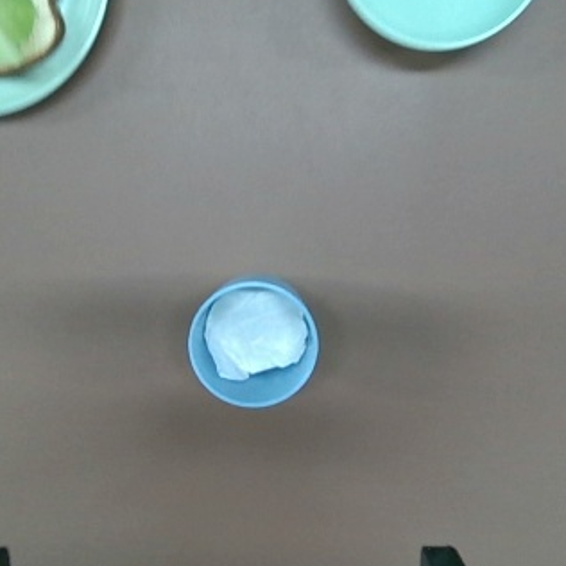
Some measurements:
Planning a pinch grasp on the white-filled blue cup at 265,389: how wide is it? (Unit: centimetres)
8.6 cm
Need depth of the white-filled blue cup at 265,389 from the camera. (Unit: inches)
18.5 in
